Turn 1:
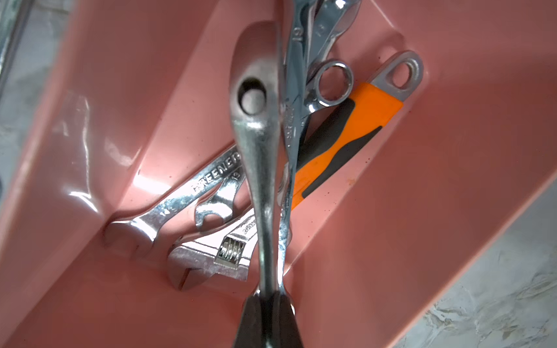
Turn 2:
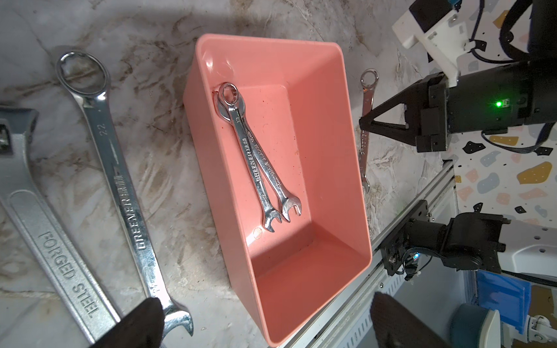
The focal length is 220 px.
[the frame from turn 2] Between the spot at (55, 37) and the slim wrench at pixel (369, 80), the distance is 42 cm.
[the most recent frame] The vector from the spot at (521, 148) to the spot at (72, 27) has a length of 85 cm.
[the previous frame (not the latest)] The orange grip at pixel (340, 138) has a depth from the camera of 13 cm.
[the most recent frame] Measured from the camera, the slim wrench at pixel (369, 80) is 41 cm away.
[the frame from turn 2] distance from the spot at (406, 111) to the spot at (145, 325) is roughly 30 cm
